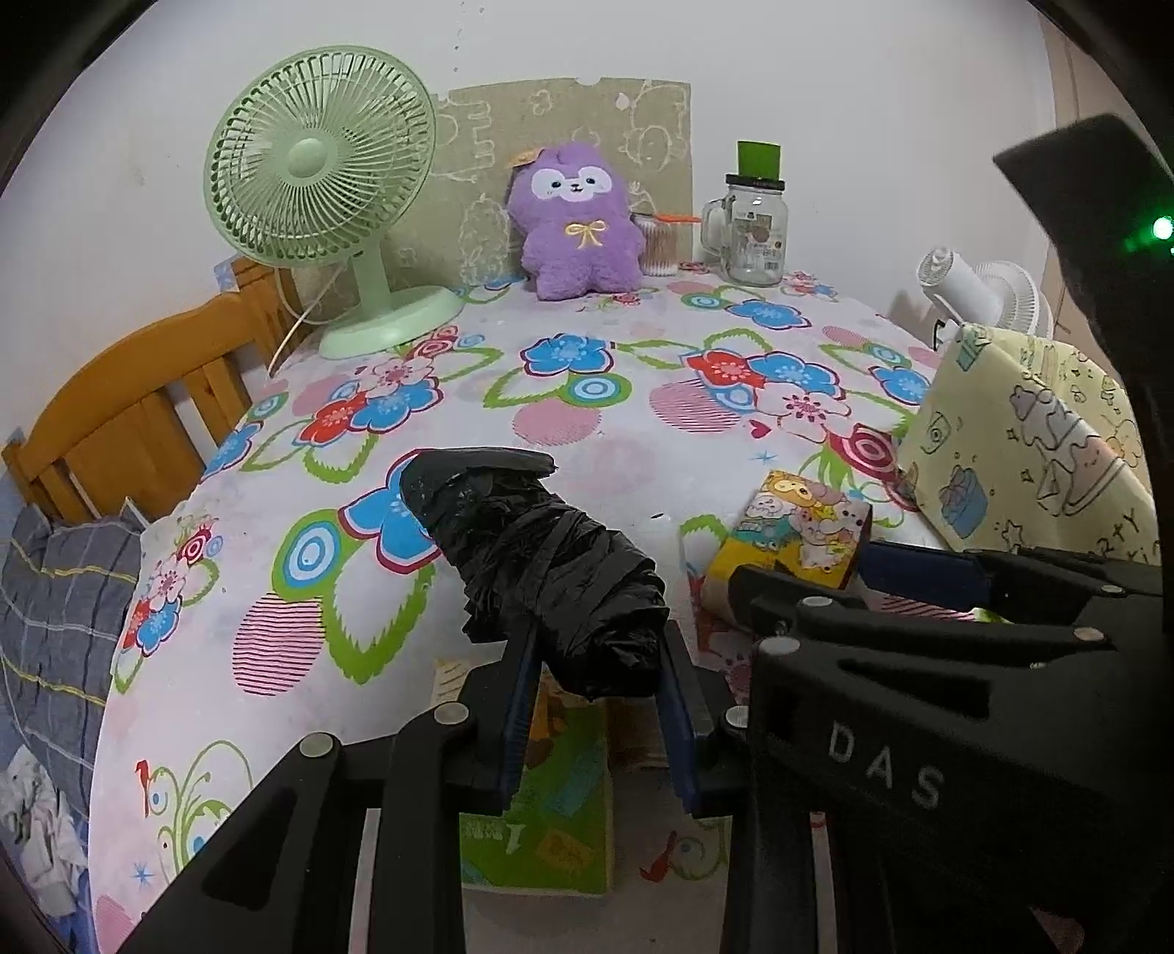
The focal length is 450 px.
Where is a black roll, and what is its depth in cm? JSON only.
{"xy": [536, 558], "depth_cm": 12.5}
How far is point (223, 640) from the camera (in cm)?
16.1
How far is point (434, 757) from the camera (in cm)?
6.4
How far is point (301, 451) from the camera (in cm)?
27.1
